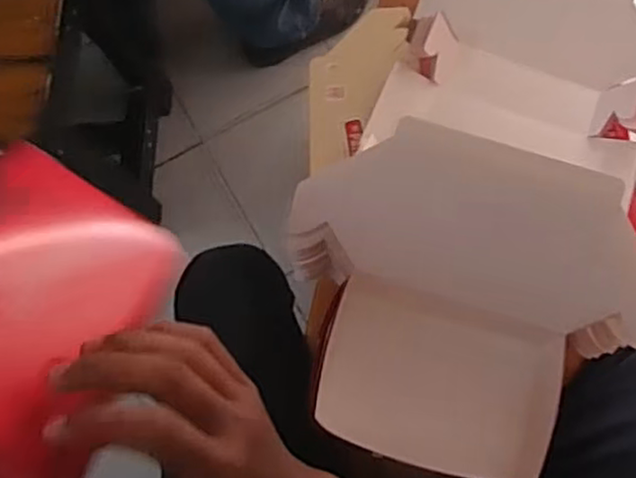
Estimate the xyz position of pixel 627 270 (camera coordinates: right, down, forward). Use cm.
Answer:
(22.4, 2.3, 47.6)

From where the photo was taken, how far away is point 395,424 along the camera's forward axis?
1.634 ft

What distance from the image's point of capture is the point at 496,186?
494 mm

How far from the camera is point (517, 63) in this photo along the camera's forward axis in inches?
28.66

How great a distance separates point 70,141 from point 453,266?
517 mm

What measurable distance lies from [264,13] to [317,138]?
1.220 feet

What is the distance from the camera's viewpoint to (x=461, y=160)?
1.625 feet

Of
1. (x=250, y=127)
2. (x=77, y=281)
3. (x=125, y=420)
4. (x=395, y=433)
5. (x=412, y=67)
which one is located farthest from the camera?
(x=250, y=127)

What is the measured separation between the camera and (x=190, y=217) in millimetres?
1139

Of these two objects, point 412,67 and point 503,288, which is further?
point 412,67

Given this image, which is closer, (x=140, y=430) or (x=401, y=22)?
(x=140, y=430)

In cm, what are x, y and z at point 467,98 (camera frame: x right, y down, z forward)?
(16.1, -15.1, 71.4)

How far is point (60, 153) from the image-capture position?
0.799m

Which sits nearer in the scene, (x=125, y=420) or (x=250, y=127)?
(x=125, y=420)

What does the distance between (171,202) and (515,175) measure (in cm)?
75.7

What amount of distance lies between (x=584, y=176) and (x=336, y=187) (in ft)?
0.584

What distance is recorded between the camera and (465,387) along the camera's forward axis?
50.6cm

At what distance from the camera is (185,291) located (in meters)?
0.782

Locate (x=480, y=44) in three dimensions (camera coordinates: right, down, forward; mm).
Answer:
(179, -214, 728)

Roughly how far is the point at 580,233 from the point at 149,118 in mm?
785

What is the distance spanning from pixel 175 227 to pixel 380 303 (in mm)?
676

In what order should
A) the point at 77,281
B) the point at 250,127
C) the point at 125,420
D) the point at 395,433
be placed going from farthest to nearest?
the point at 250,127, the point at 395,433, the point at 77,281, the point at 125,420

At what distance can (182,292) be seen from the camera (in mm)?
782
